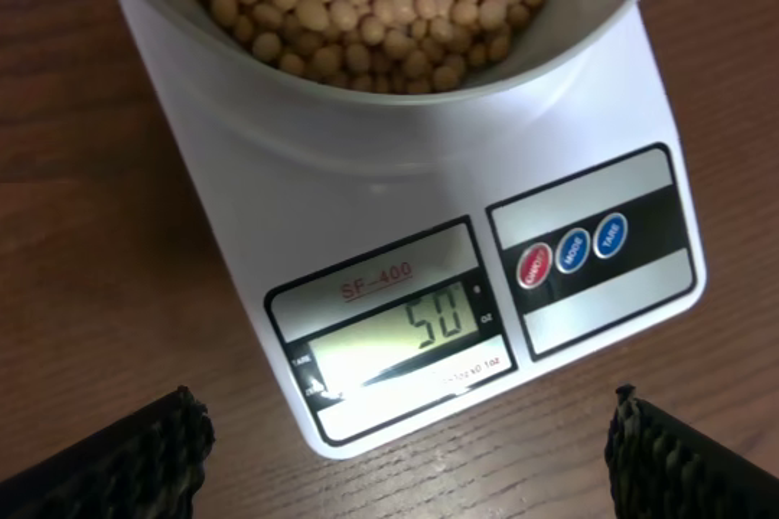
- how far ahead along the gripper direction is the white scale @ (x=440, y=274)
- 6.1 cm.
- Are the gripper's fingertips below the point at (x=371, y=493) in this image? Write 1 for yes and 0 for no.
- 0.
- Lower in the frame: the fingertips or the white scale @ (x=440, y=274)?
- The fingertips.
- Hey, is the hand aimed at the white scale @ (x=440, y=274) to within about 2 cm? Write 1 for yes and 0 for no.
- 1
